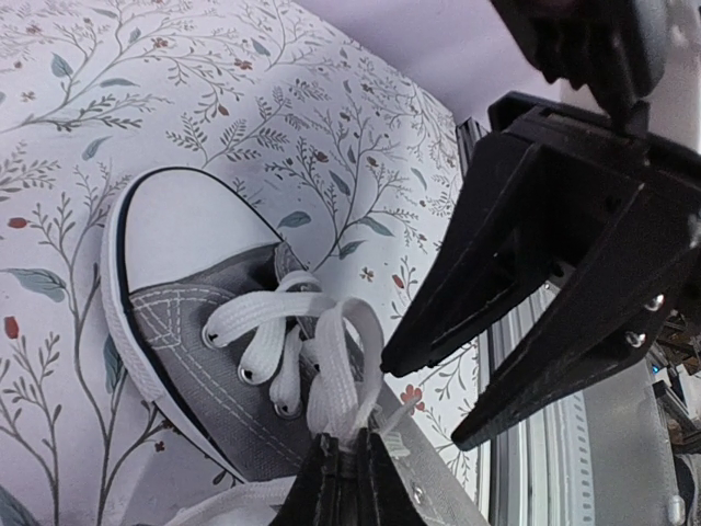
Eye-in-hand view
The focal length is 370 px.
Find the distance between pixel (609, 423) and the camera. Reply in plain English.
Looks like 32.2 centimeters.

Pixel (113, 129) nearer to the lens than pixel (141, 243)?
No

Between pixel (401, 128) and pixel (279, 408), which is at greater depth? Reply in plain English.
It's pixel (401, 128).

